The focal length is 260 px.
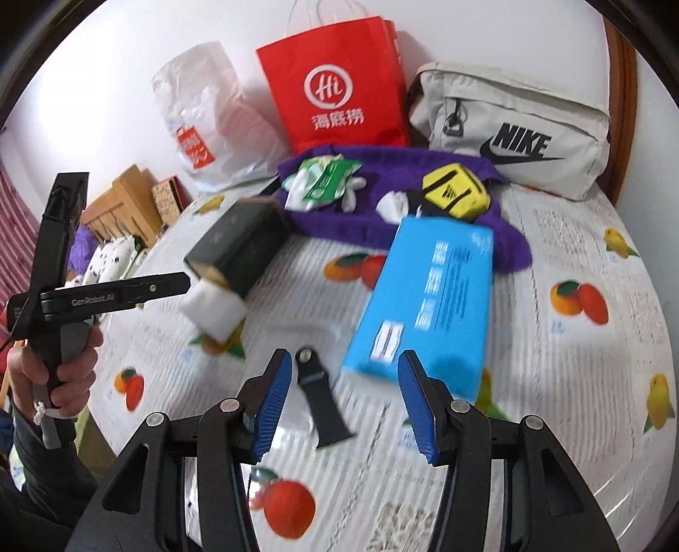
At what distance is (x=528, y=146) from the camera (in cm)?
27.2

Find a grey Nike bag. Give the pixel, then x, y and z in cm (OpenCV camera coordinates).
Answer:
(517, 127), at (25.1, -23.4, 26.4)

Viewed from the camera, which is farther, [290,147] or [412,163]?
[290,147]

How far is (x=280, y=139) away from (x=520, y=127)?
0.45m

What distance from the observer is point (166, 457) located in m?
0.05

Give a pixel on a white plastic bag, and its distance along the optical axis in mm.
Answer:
(199,123), 356 mm

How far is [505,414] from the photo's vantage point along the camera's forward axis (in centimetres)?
15.8

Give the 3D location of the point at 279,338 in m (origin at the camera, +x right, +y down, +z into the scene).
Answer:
(-0.065, 0.049, 0.249)

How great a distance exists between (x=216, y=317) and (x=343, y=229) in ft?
0.56

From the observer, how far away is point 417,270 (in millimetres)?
190

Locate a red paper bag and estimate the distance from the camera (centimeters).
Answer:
[339, 85], 34.1 centimeters

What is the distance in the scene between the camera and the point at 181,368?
24.6 cm

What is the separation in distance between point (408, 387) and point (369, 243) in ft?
0.71

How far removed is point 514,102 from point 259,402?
1.484 feet

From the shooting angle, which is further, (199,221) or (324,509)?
(199,221)

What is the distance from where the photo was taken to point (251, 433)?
6.8 cm

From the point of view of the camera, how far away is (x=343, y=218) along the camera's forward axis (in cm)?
28.7

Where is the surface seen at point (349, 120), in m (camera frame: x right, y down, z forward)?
(0.006, -0.298, 0.394)

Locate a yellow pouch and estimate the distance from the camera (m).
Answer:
(454,191), 0.289 m

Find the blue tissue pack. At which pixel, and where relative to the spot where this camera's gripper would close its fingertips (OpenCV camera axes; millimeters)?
(424, 297), offset (53, -31, 43)

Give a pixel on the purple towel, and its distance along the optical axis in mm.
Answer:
[500,242], 227 mm

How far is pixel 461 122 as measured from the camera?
0.31m

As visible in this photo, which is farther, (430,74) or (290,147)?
(290,147)
